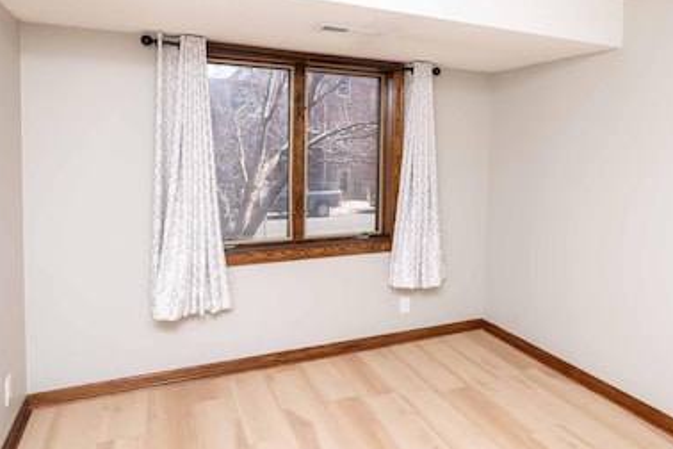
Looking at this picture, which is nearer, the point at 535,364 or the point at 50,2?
the point at 50,2

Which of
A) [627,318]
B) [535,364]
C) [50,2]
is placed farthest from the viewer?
[535,364]

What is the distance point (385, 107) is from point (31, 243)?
225cm

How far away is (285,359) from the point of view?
325cm

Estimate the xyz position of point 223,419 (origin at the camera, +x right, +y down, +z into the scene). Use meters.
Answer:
(-0.56, 0.98, 2.65)

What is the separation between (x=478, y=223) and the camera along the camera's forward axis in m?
3.68

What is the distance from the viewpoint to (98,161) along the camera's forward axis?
2720 millimetres

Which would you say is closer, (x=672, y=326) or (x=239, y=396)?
(x=672, y=326)

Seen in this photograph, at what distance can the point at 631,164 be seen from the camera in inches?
96.1

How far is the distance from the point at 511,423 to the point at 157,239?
215 centimetres

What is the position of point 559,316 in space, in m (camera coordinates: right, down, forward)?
(1.46, 0.58, 3.04)

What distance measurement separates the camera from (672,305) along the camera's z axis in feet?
7.60

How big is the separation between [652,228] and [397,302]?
174 centimetres

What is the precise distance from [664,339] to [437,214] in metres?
1.53

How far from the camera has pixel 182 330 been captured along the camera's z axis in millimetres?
3029

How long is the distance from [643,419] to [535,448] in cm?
70

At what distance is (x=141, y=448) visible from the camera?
2437 millimetres

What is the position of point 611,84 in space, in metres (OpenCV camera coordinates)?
(1.57, -0.80, 2.51)

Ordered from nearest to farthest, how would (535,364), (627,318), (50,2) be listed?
(50,2)
(627,318)
(535,364)

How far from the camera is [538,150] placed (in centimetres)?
310

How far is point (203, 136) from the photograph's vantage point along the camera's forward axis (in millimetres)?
2732

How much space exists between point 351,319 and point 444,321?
2.55 ft
